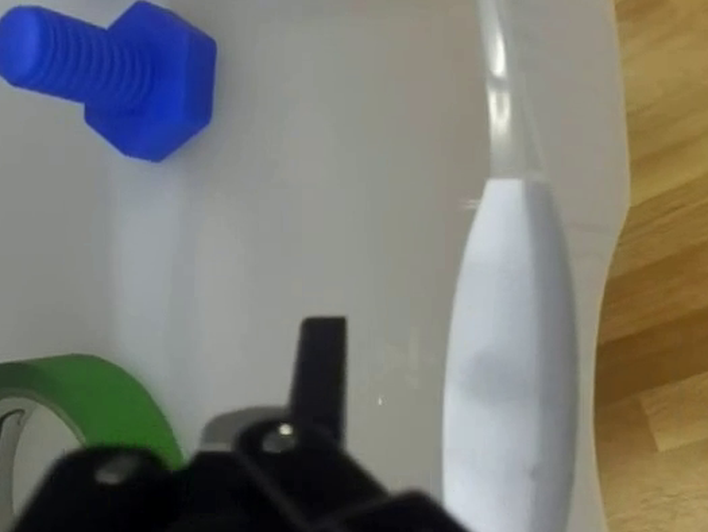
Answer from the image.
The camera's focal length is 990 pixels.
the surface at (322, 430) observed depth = 5 inches
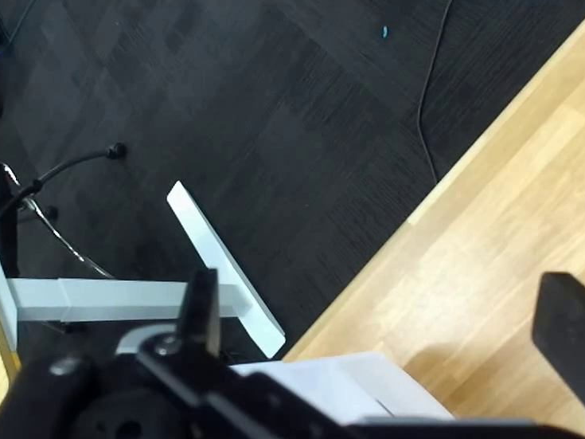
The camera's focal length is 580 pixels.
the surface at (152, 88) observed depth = 83 inches
